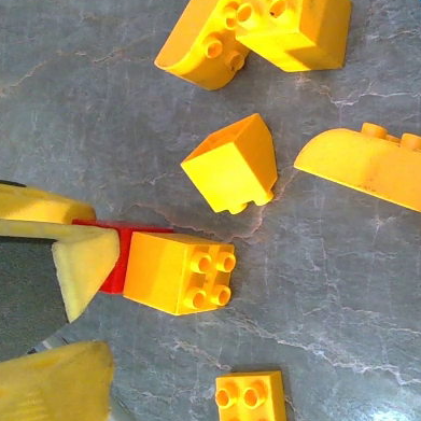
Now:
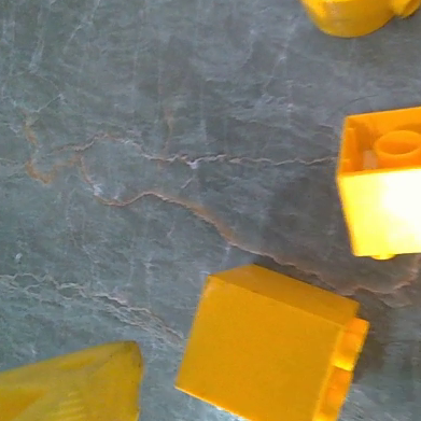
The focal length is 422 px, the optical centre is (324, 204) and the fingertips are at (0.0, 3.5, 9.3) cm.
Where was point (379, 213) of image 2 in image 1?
[209, 180]
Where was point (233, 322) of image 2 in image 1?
[143, 253]
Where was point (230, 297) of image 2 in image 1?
[142, 240]
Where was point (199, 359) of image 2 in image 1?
[131, 277]
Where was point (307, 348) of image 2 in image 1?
[173, 260]
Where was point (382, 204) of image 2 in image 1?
[208, 175]
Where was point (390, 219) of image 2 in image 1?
[216, 183]
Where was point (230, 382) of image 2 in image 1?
[144, 287]
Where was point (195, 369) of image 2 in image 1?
[130, 284]
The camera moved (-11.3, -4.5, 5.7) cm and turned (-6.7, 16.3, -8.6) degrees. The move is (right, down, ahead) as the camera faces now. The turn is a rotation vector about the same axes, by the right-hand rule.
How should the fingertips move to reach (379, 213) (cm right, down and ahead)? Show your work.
Match in image 1: (209, 180)
Lens distortion: small
With the camera's turn undone = (209, 180) rotated by (6.7, -16.3, 8.6) degrees = (72, 94)
Parallax in x = 72 − 379 = -307 px
Pixels from centre = 72 − 324 = -252 px
Depth = (focal length × move right − pixels from centre × move ahead) / parallax = (422 × (-11.3) − (-252) × 5.7) / (-307) = (-4768.6 − (-1436.4)) / (-307) = -3332.2 / (-307) = 10.9 cm
Right of the camera = (x − centre x) × depth / focal length = (379 − 324) × 10.9 / 422 = 1.4 cm
Down from the camera = (y − centre y) × depth / focal length = (213 − 204) × 10.9 / 422 = 0.2 cm
From the fingertips = (right, down, depth) − fingertips = (1.4, 0.2, 10.9) − (0.0, 3.5, 9.3) = (1.4, -3.3, 1.6) cm
Between the fingers? no
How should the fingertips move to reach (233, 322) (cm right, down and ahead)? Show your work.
Match in image 1: (143, 253)
Lens distortion: small
With the camera's turn undone = (143, 253) rotated by (6.7, -16.3, 8.6) degrees = (-26, 165)
Parallax in x = -26 − 233 = -259 px
Pixels from centre = -26 − 324 = -350 px
Depth = (focal length × move right − pixels from centre × move ahead) / parallax = (422 × (-11.3) − (-350) × 5.7) / (-259) = (-4768.6 − (-1995)) / (-259) = -2773.6 / (-259) = 10.7 cm
Right of the camera = (x − centre x) × depth / focal length = (233 − 324) × 10.7 / 422 = -2.3 cm
Down from the camera = (y − centre y) × depth / focal length = (322 − 204) × 10.7 / 422 = 3.0 cm
From the fingertips = (right, down, depth) − fingertips = (-2.3, 3.0, 10.7) − (0.0, 3.5, 9.3) = (-2.3, -0.5, 1.4) cm
Between the fingers? maybe
